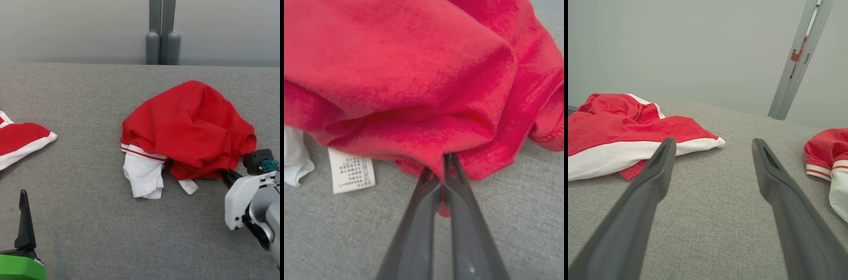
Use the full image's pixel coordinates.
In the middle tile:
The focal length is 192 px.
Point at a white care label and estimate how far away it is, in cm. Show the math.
Pixel: (351, 174)
Edge pixels: (331, 171), (372, 166)
Apparent size = √((372 − 331)² + (171 − 166)²) = 41 px
Actual size ≈ 2.6 cm
Distance from the camera = focal length × actual size ÷ apparent size = 192 × 2.6 ÷ 41 = 12.2 cm
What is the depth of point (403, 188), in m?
0.131
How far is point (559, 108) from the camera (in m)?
0.107
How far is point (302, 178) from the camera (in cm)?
14.4
